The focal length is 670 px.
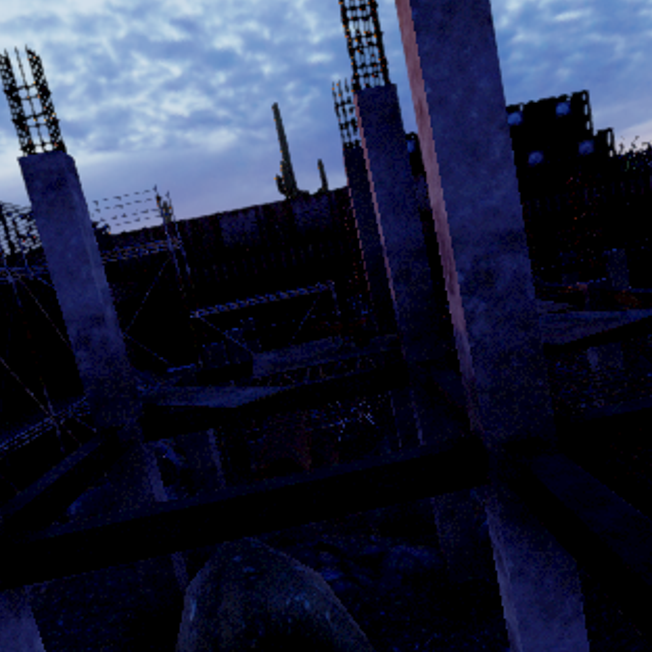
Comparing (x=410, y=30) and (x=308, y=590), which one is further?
(x=308, y=590)

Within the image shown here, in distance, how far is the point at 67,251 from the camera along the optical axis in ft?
33.9

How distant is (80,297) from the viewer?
1039 centimetres

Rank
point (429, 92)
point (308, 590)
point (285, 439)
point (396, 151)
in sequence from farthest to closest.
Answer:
point (285, 439), point (396, 151), point (308, 590), point (429, 92)

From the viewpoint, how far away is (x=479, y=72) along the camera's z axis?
531 centimetres

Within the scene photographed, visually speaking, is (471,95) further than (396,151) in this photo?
No

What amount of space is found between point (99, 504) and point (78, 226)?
7.92 meters

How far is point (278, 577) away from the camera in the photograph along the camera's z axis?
7.49 metres

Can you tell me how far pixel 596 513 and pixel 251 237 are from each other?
113 feet

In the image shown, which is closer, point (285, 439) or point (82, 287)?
point (82, 287)

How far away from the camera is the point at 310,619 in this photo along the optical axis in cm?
712

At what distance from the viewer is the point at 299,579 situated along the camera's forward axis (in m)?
7.55

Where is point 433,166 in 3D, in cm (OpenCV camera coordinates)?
(89, -127, 555)

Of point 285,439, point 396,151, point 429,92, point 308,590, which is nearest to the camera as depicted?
point 429,92

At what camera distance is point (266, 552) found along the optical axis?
799cm

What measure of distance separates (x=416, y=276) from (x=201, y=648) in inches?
238

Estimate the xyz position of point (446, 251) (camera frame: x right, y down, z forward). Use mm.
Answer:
(1033, -605, 5712)

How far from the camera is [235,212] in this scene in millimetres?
37161

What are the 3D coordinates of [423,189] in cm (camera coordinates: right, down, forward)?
(540, -729, 3714)

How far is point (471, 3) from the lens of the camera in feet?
17.3

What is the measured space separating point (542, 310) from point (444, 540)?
17.0 feet

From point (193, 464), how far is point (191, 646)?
25.1ft

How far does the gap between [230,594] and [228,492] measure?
209 cm
